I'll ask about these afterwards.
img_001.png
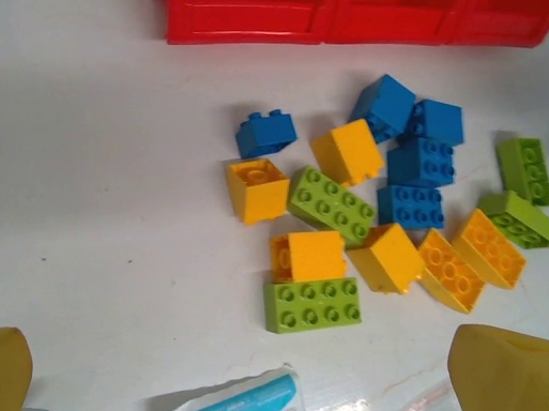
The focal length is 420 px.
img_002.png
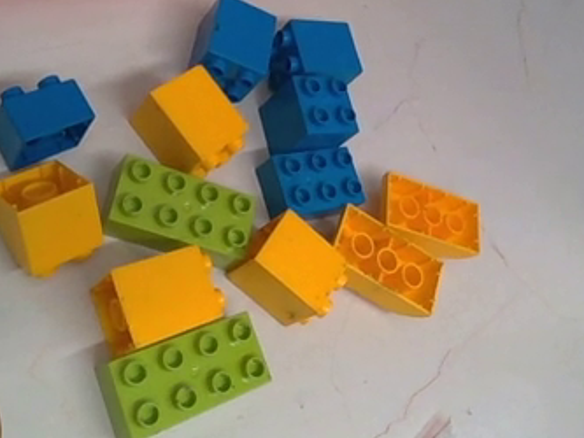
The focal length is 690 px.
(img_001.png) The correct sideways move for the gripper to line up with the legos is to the right.
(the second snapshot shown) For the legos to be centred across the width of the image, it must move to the right.
